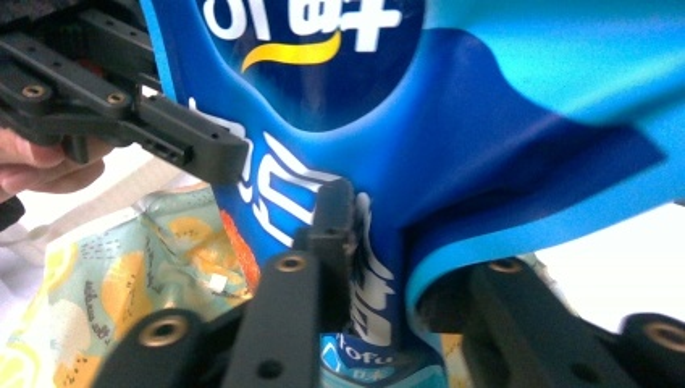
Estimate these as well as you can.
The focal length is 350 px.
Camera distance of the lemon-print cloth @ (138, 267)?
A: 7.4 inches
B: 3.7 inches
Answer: A: 7.4 inches
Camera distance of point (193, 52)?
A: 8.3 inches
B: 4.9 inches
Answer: B: 4.9 inches
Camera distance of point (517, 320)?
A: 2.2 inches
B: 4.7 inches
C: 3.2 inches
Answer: A: 2.2 inches
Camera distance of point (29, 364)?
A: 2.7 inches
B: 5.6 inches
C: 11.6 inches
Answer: B: 5.6 inches
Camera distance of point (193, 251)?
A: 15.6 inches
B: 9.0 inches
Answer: B: 9.0 inches
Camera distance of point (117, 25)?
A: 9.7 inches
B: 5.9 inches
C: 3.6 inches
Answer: B: 5.9 inches
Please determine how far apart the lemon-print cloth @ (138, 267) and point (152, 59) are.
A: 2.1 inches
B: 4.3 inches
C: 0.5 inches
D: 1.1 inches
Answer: B: 4.3 inches
